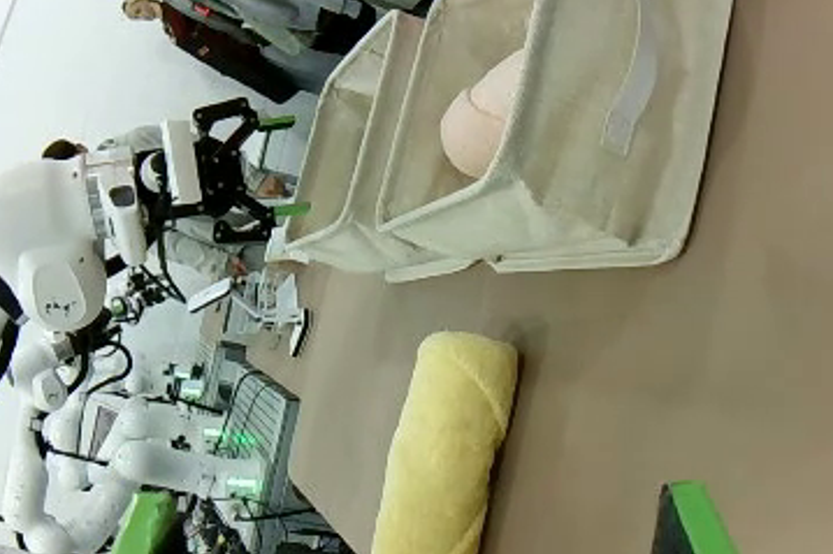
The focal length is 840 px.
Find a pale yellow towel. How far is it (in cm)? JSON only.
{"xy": [444, 474], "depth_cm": 60.6}
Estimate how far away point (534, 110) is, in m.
0.444
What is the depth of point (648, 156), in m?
0.480
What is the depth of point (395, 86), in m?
0.743
